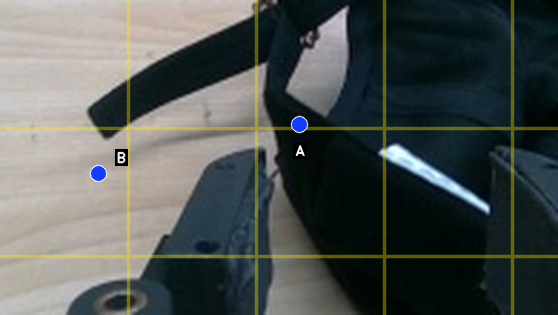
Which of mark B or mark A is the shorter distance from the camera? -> mark A
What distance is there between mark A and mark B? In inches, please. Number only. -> 3.5
